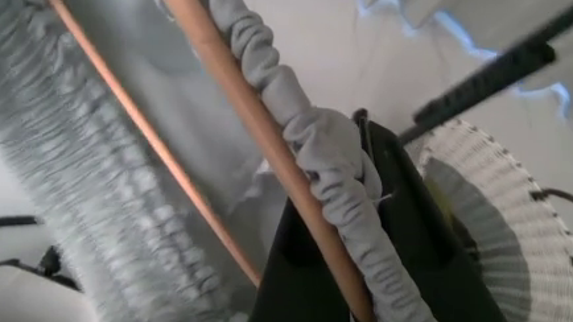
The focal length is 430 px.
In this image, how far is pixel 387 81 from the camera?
126.8 cm

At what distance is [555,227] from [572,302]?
0.448 ft

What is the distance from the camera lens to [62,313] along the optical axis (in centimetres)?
73.8

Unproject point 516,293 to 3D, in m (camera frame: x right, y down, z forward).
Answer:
(0.487, 0.281, 0.885)

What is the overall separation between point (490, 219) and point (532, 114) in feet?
2.09

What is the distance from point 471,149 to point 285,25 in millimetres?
669

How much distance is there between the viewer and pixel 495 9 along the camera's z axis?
118.3cm

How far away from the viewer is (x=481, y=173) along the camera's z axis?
0.85 m

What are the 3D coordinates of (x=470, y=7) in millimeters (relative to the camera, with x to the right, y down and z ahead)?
(550, -460, 1232)

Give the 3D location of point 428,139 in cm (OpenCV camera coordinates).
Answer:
(25.3, -3.9, 75.1)

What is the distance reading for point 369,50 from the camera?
1279 mm

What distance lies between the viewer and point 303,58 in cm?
122.4

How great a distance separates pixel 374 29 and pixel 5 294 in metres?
1.11

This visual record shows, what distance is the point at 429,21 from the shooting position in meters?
1.34

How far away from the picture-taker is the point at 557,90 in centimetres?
136.2

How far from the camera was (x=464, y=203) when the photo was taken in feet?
3.12
